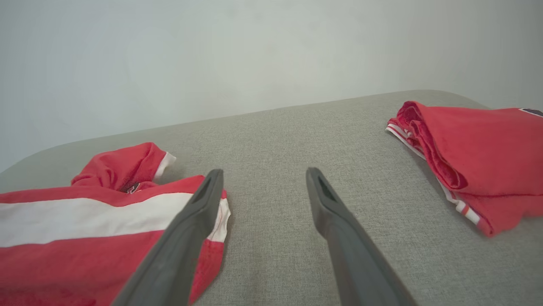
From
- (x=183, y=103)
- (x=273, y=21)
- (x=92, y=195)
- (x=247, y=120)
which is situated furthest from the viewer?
(x=183, y=103)

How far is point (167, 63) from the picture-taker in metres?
0.549

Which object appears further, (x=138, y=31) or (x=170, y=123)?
(x=170, y=123)

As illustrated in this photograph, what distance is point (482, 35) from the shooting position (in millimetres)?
486

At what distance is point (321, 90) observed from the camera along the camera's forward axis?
578mm

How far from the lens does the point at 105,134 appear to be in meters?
0.666

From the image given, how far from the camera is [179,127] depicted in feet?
1.424

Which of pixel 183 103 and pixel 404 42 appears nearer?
pixel 404 42

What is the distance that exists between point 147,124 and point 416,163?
2.308 ft

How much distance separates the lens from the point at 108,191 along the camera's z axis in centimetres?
18.3

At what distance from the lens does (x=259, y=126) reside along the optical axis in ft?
1.170

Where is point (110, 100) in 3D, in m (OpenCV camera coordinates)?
(-0.481, -0.203, 0.605)

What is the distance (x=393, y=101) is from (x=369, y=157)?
202 mm

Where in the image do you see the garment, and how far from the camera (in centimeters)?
(85,212), 16.1 centimeters

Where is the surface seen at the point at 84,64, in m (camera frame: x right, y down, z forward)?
(-0.519, -0.287, 0.550)

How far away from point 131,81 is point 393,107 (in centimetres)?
66.1

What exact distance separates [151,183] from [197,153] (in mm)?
108

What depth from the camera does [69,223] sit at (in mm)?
154
